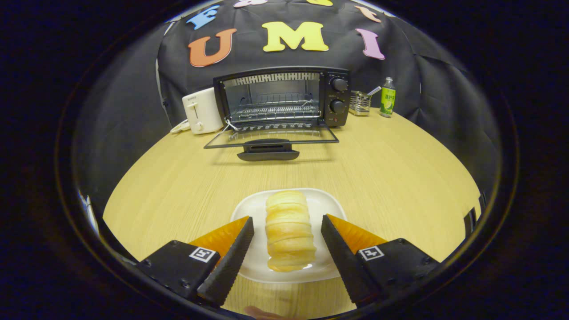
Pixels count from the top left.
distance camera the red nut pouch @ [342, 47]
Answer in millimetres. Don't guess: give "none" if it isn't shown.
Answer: none
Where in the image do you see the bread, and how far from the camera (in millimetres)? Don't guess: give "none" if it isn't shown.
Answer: [289, 231], 119 millimetres
